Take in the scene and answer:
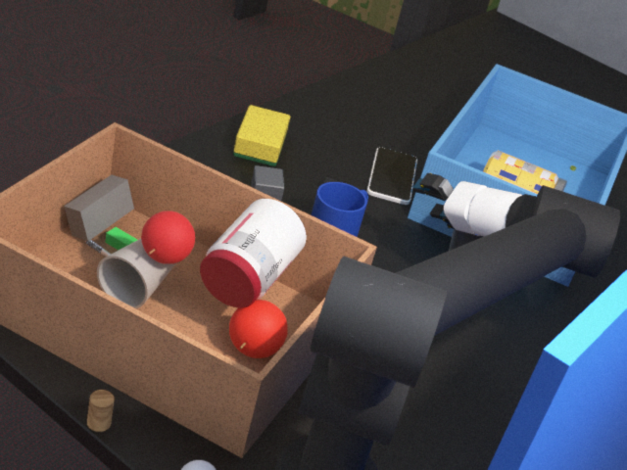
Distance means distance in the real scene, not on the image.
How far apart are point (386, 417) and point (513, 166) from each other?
0.733 metres

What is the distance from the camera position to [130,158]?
4.607ft

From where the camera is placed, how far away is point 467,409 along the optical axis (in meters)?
1.269

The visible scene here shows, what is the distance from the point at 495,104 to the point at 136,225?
739 millimetres

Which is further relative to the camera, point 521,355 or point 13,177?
point 13,177

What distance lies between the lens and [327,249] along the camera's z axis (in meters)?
1.323

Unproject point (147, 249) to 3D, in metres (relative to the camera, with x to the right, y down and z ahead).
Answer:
(-0.200, 0.017, 1.241)

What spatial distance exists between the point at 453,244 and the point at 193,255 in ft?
1.221

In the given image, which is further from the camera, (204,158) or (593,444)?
(204,158)

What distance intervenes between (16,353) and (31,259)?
0.402 ft

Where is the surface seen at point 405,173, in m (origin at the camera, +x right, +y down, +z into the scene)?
(0.148, -0.099, 1.667)

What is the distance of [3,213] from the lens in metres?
1.232

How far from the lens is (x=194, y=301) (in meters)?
1.319

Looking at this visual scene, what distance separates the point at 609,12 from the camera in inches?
85.39

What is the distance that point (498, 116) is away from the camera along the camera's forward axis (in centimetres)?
184.7

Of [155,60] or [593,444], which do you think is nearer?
[593,444]

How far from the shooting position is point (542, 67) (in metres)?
2.137
